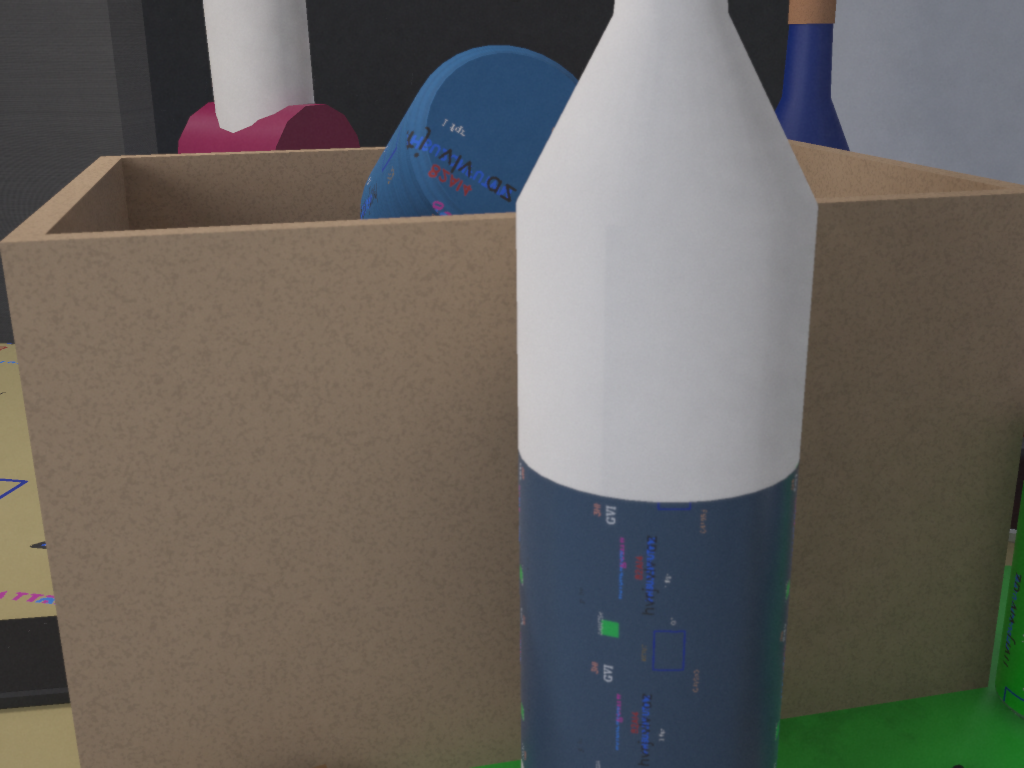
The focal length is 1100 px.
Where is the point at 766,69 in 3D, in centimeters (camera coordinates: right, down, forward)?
(88.5, -109.3, 381.9)

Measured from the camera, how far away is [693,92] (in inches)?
11.44

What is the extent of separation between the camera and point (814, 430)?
0.430 m

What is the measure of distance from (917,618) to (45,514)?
0.350m

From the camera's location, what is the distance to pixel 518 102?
45.0 centimetres

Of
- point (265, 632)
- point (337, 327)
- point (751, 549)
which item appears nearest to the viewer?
point (751, 549)

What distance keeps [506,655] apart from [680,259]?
0.204m

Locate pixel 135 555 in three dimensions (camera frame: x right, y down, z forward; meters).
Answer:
(-0.131, 0.060, 0.383)

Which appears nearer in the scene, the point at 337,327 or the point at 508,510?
the point at 337,327

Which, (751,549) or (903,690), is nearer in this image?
(751,549)

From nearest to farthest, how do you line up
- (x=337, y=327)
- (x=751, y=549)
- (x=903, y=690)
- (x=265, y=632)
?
(x=751, y=549)
(x=337, y=327)
(x=265, y=632)
(x=903, y=690)

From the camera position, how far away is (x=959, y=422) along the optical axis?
0.445 m

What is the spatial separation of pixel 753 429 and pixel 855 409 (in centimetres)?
14.2

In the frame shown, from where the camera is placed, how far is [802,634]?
18.06 inches

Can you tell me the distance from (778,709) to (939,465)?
14.6 cm

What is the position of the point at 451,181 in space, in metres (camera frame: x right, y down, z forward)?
(-0.024, -0.080, 0.437)

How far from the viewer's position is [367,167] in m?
0.606

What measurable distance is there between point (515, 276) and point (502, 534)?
0.099 metres

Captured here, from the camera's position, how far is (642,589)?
317mm

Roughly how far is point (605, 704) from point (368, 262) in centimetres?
16.3

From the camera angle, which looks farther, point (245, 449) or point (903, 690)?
point (903, 690)

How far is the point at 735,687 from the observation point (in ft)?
1.089

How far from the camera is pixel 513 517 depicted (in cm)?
41.2
